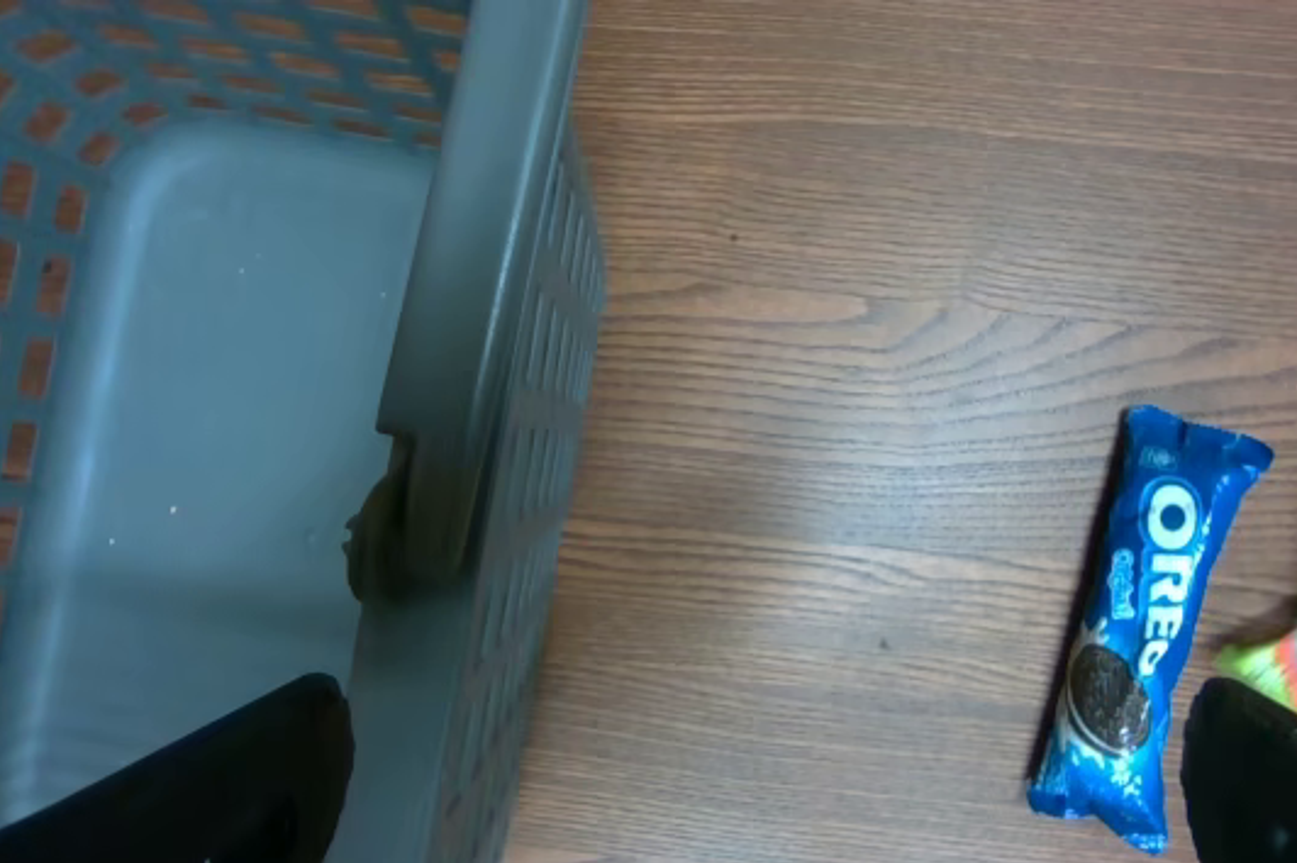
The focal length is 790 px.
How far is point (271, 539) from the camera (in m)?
0.38
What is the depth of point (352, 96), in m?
0.33
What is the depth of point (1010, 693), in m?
0.39
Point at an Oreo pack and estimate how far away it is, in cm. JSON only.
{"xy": [1195, 464], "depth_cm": 36.2}
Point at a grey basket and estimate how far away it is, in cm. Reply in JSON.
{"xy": [257, 301], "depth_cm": 38.1}
